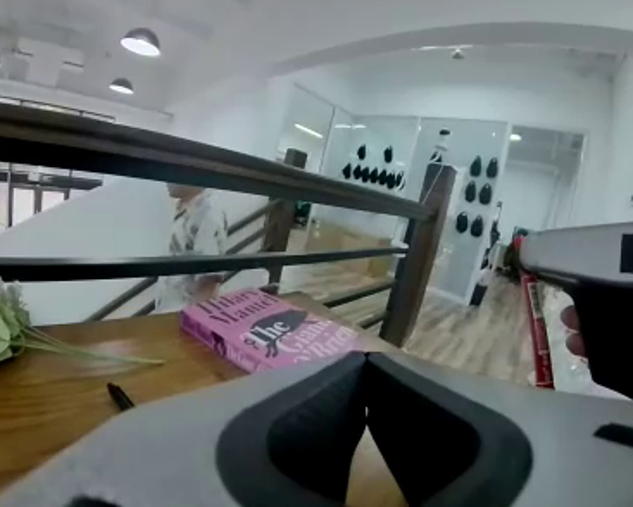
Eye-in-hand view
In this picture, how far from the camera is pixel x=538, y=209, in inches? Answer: 113.6 inches
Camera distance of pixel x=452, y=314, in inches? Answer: 100.5 inches
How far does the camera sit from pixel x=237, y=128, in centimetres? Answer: 319.1 centimetres
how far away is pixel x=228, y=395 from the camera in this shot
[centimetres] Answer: 8.0 centimetres
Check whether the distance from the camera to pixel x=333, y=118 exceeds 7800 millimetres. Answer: nope
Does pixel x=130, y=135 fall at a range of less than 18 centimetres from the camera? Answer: nope
